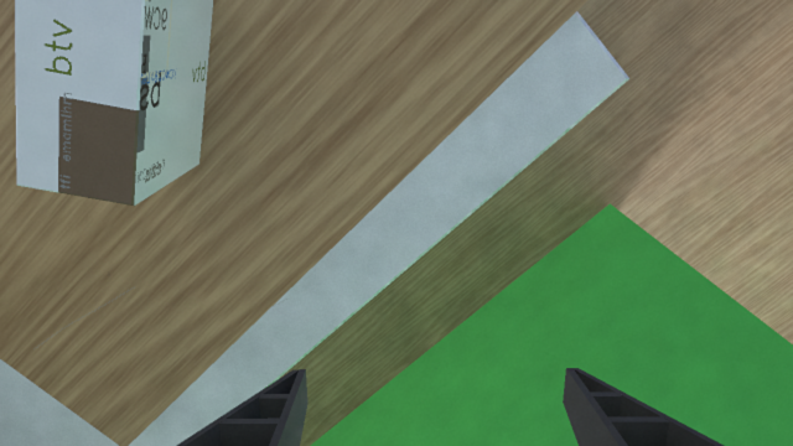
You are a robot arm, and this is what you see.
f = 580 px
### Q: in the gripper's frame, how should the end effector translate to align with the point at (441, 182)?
Adjust 1.4 centimetres to the right and 1.5 centimetres up.

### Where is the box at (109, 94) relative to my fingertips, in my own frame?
Approximately 11.8 centimetres to the left, 7.0 centimetres up and 8.5 centimetres forward.

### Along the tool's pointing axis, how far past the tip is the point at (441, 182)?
The point at (441, 182): 16.9 centimetres.

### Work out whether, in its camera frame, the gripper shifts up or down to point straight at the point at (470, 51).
Head up to aim at the point at (470, 51).

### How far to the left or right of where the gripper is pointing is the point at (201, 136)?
About 11.3 centimetres to the left, I think.

